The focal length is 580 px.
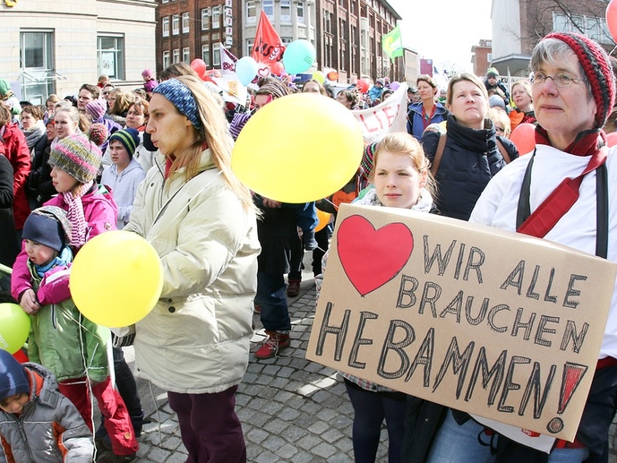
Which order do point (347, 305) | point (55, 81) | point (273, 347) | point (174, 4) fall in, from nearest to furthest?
point (347, 305)
point (273, 347)
point (55, 81)
point (174, 4)

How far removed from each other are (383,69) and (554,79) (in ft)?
263

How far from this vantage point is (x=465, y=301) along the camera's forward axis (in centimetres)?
152

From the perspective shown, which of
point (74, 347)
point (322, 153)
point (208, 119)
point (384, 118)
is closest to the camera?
point (322, 153)

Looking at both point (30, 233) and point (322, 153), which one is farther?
point (30, 233)

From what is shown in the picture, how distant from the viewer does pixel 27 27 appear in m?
25.4

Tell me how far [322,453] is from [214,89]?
227 cm

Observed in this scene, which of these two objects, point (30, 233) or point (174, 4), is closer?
point (30, 233)

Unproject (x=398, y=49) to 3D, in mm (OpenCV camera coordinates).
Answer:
(3009, -6095, 19320)

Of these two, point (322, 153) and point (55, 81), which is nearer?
point (322, 153)

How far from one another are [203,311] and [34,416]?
1.10 meters

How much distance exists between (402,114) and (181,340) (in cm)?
428

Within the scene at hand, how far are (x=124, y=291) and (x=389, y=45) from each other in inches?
751

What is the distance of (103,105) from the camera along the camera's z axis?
816 centimetres

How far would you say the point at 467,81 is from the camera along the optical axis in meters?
3.43

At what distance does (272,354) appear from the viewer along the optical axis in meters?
4.40

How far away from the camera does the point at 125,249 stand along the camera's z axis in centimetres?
206

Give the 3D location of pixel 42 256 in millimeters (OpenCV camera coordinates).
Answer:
(-1471, 139, 3243)

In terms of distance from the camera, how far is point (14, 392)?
273 centimetres

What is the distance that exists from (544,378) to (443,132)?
2307 millimetres

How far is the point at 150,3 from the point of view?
30044 mm

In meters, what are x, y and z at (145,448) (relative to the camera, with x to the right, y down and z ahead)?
(-0.95, 1.26, 3.40)

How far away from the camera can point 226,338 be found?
8.55 ft
